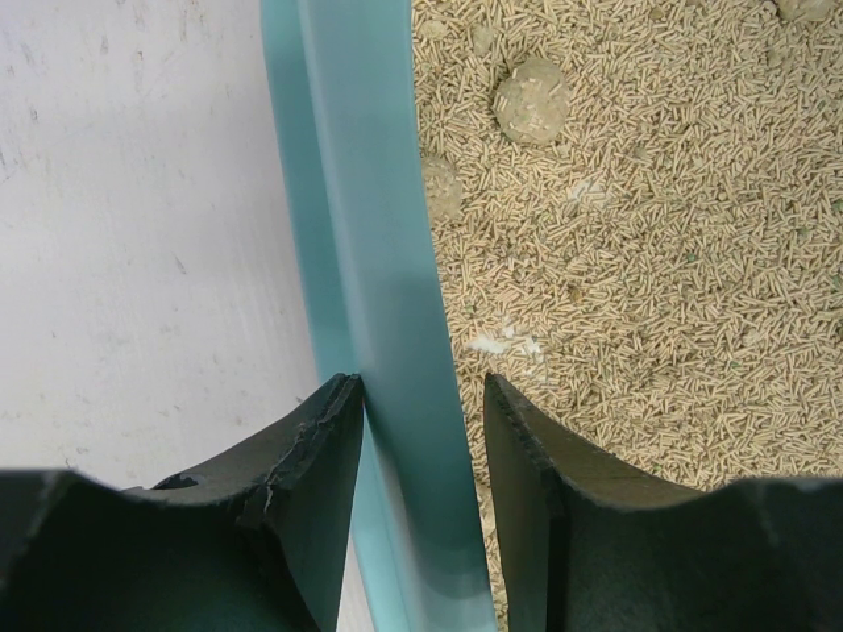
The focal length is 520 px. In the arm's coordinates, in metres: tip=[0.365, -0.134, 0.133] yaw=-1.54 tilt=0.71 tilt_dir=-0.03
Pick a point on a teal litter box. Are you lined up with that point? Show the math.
Teal litter box: at (337, 53)
Where the gripper would land if it went straight down: (422, 383)
Offset right in the picture: about -0.017 m
Offset up in the picture: about 0.075 m
Picture right, in the arm's axes = (cos(yaw), sin(yaw)) = (cos(-1.54), sin(-1.54)) = (0.031, -1.000)
Picture up, in the arm's axes = (-sin(yaw), cos(yaw)) = (1.000, 0.031)
Move = offset right * picture right + offset up * picture up = -0.017 * (0.031, -1.000) + 0.075 * (1.000, 0.031) = (0.074, 0.019) m
Goal = tip + move = (0.365, -0.134) + (0.074, 0.019) = (0.439, -0.115) m
Length of the move = sqrt(0.074^2 + 0.019^2) = 0.076 m
Lined up (within 0.02 m)? 0.076 >= 0.02, so no
